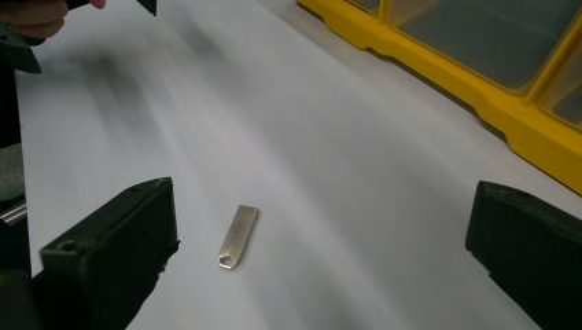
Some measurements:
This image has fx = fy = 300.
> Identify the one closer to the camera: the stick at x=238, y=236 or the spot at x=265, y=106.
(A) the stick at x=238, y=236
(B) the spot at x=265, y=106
A
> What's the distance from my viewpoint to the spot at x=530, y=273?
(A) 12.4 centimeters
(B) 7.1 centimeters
B
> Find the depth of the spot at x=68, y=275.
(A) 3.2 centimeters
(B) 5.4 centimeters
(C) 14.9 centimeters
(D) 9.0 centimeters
B
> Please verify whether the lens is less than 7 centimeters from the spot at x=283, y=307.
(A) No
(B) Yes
A
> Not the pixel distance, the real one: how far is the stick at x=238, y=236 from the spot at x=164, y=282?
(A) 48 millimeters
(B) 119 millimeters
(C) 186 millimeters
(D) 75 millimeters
A
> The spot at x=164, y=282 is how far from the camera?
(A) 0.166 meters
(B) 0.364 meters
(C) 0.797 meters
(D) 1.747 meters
A
